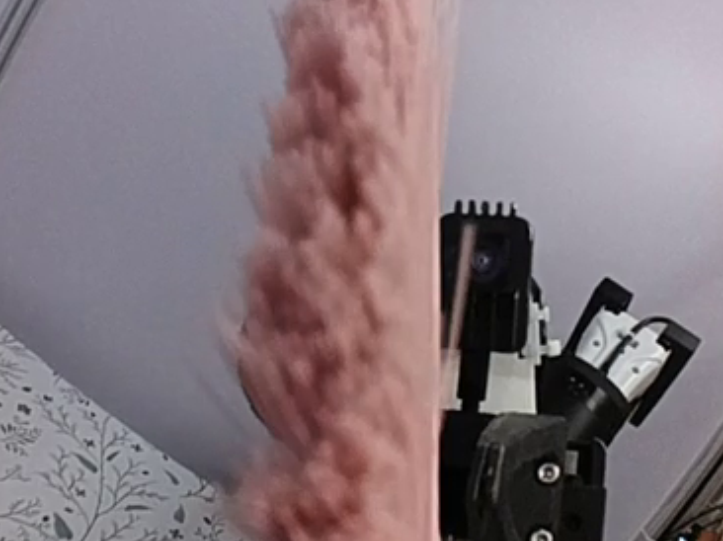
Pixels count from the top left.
Seen from the camera, point (12,486) lies at a depth of 539 millimeters.
The actual distance between point (64,439) and point (500,174) is close to 546 millimeters.
The camera's distance to point (127,265) is greater than its distance to point (64,439) by 138 millimeters.
The camera sees point (208,463) at a depth of 794 millimeters.
Going straight from point (127,265) to point (91,166) covers 131 millimeters.
The real-world distance between point (208,463) and point (12,486) is approximately 288 millimeters.
The camera's distance to point (54,38) comes out to 777 millimeters.
